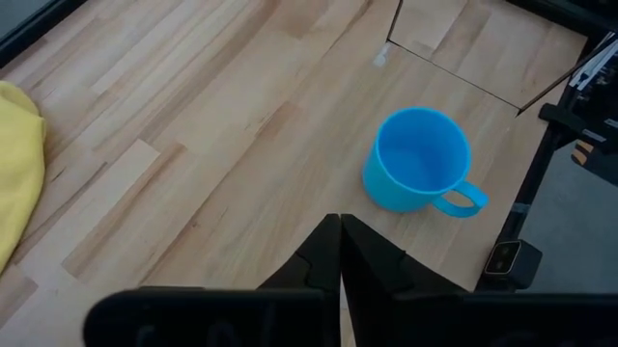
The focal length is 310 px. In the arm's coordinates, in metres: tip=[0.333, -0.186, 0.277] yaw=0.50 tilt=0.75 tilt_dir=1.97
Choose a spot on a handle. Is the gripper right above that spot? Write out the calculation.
Handle: pixel (466, 189)
Going straight down, the gripper lands at: (299, 283)
Error right in the image ≈ 0.148 m
Error up in the image ≈ 0.074 m
Image right, in the arm's axes = (cos(yaw), sin(yaw)) = (cos(0.50), sin(0.50)) = (0.878, 0.479)
Image up, in the arm's axes = (-sin(yaw), cos(yaw)) = (-0.479, 0.878)
Move = error right × image right + error up × image up = 0.148 × (0.878, 0.479) + 0.074 × (-0.479, 0.878) = (0.094, 0.136) m
Target = tip + move = (0.333, -0.186) + (0.094, 0.136) = (0.427, -0.050) m
Distance to move = √(0.094² + 0.136²) = 0.165 m
Lined up (within 0.02 m)? 0.165 ≥ 0.02, so no
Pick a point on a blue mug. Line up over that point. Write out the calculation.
Blue mug: pixel (417, 165)
Going straight down, the gripper lands at: (299, 283)
Error right in the image ≈ 0.131 m
Error up in the image ≈ 0.125 m
Image right, in the arm's axes = (cos(yaw), sin(yaw)) = (cos(0.50), sin(0.50)) = (0.878, 0.479)
Image up, in the arm's axes = (-sin(yaw), cos(yaw)) = (-0.479, 0.878)
Move = error right × image right + error up × image up = 0.131 × (0.878, 0.479) + 0.125 × (-0.479, 0.878) = (0.055, 0.172) m
Target = tip + move = (0.333, -0.186) + (0.055, 0.172) = (0.388, -0.014) m
Distance to move = √(0.055² + 0.172²) = 0.181 m
Lined up before the move (within 0.02 m)? 0.181 ≥ 0.02, so no
